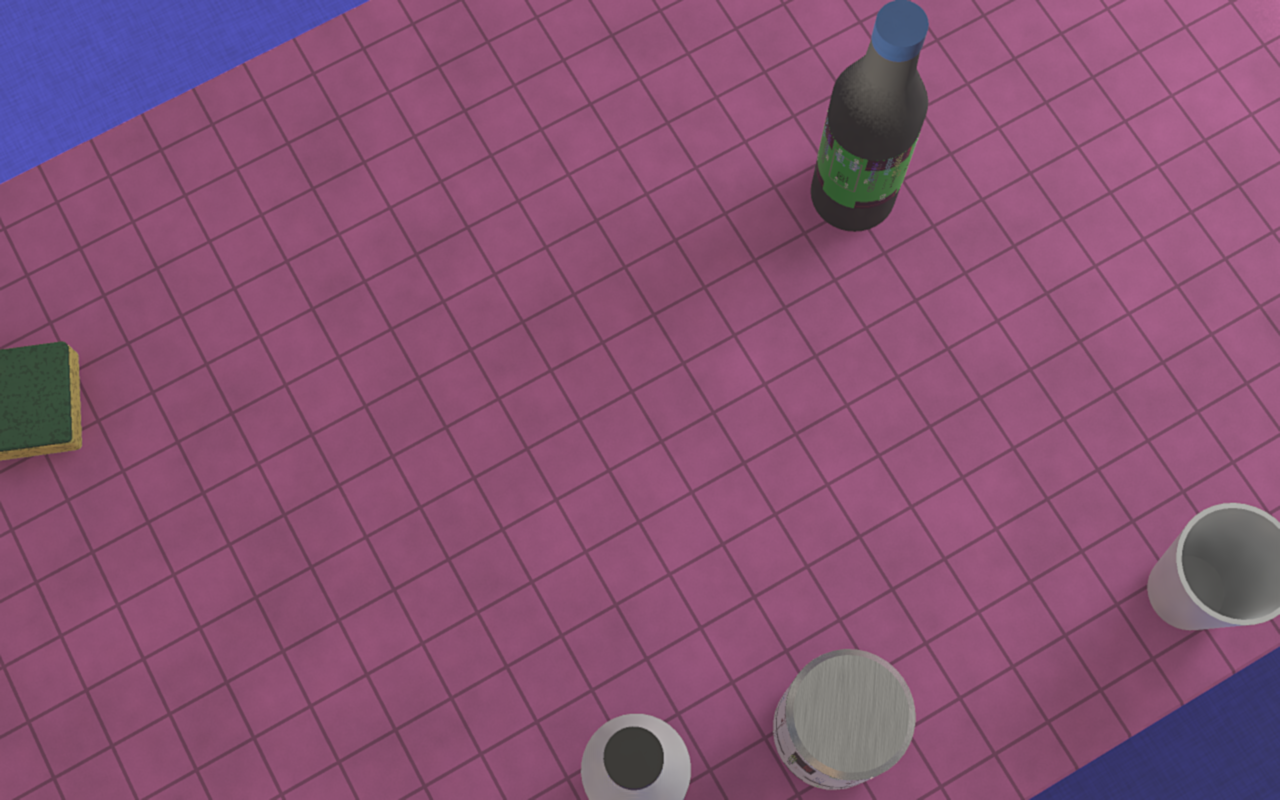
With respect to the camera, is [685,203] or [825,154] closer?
[825,154]

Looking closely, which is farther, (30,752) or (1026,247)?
(1026,247)

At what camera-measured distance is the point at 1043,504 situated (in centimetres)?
105.1

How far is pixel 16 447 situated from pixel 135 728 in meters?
0.201

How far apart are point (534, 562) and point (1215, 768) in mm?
972

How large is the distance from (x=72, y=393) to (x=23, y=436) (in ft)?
0.138

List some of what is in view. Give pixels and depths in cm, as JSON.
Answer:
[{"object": "can", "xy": [844, 719], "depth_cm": 90.4}, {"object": "cup", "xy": [1220, 570], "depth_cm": 102.8}]

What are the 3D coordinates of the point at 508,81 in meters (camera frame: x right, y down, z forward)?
(-0.095, -0.229, 1.143)

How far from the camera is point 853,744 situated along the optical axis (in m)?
0.900

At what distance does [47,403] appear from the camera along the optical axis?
105.1 centimetres

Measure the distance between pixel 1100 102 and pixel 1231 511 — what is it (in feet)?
1.088

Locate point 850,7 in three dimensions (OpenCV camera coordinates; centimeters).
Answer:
(15.3, -28.6, 115.8)

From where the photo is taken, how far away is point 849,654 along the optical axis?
0.915 metres

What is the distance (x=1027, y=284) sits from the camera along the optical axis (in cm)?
109.5

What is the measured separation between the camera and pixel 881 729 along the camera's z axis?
2.959 feet

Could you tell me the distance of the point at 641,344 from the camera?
1.085 meters

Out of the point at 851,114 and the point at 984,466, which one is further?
the point at 984,466

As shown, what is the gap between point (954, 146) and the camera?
1.125 meters
